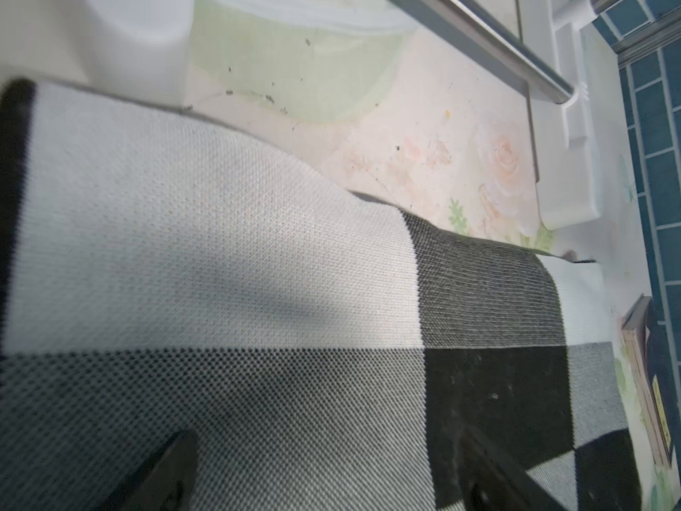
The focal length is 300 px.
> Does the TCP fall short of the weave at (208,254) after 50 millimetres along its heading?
no
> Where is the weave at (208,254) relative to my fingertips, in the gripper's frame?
It's 1.6 inches to the left, 1.7 inches up and 1.3 inches forward.
